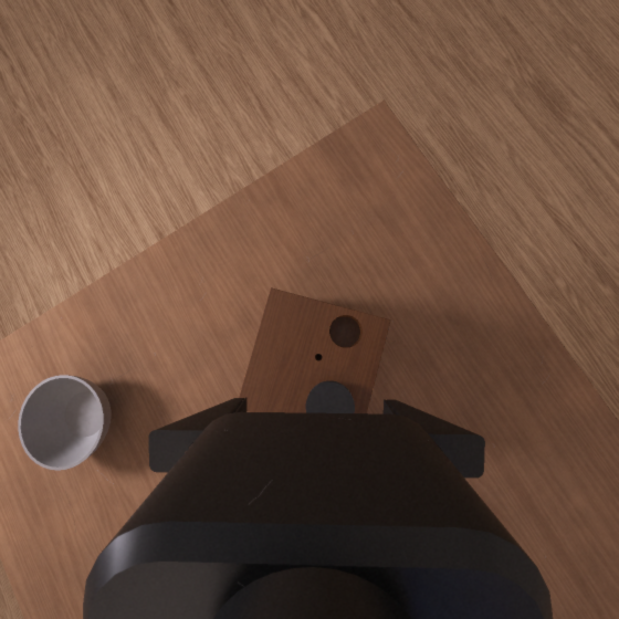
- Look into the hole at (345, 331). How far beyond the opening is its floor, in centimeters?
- 1.9 centimeters
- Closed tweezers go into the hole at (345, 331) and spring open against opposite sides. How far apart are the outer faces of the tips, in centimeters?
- 2.9 centimeters
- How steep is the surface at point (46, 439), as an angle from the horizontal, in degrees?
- 57°
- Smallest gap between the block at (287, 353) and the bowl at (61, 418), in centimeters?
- 16.1 centimeters
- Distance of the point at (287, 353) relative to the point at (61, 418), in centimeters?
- 30.5 centimeters
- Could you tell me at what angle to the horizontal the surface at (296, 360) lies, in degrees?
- 0°
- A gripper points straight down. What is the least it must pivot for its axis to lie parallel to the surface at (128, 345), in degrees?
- 90°
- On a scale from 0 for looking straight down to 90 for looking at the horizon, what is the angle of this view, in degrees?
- 7°
